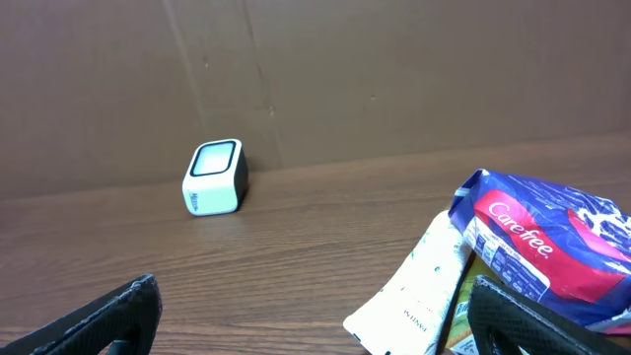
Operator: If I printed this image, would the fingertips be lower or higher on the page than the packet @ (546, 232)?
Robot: lower
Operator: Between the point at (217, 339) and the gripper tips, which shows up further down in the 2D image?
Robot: the point at (217, 339)
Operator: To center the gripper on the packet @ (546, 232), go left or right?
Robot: right
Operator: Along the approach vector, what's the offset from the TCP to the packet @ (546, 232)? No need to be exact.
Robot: about 10 centimetres
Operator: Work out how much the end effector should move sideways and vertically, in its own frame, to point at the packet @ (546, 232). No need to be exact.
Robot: 15 centimetres to the right, then 5 centimetres down
